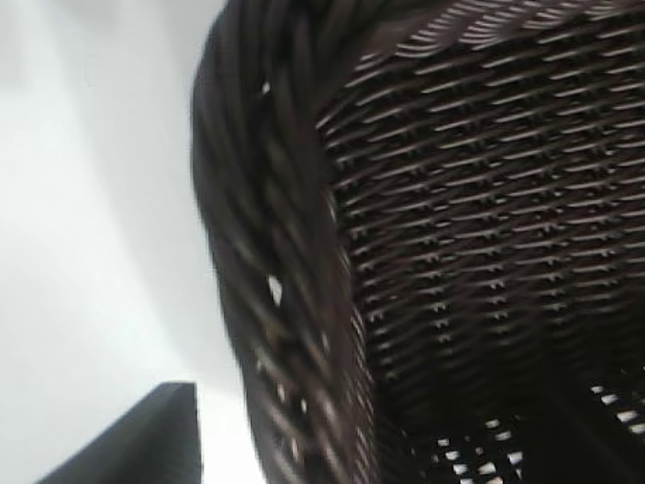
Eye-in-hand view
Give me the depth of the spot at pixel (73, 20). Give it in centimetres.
20.6 cm
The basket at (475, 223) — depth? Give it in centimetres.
22.9 cm
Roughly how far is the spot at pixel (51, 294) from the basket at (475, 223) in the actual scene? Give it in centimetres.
13.0 cm
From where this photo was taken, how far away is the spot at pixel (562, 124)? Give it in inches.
8.9 in
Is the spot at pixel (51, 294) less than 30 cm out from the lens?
yes
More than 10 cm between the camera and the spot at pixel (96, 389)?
yes
